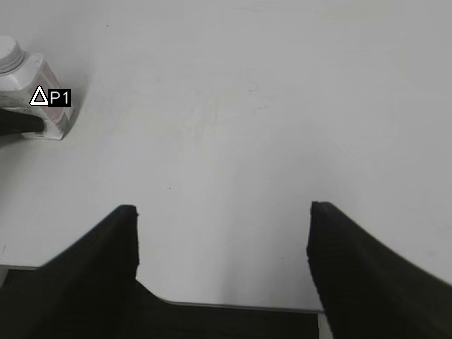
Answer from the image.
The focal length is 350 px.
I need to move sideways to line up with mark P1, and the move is twenty centimetres to the left.
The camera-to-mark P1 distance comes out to thirty-nine centimetres.
